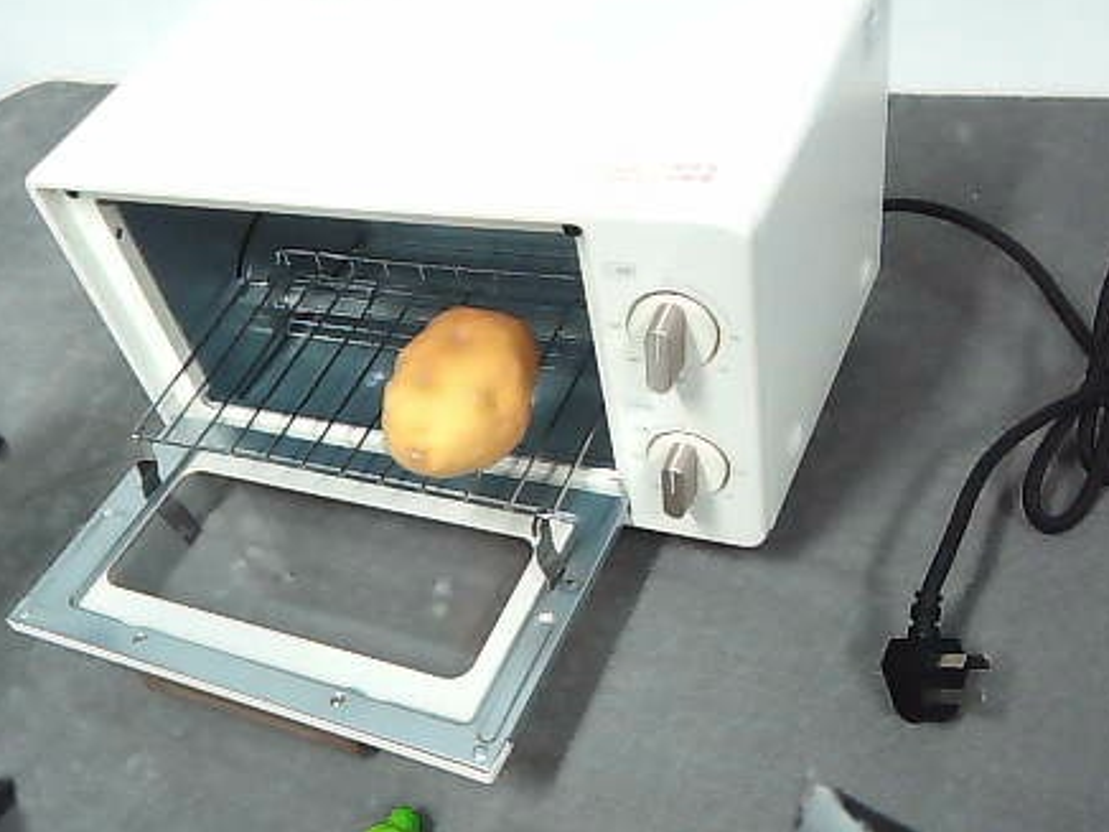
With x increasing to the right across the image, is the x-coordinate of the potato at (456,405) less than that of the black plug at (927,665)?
yes
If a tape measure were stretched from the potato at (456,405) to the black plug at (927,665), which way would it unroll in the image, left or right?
right
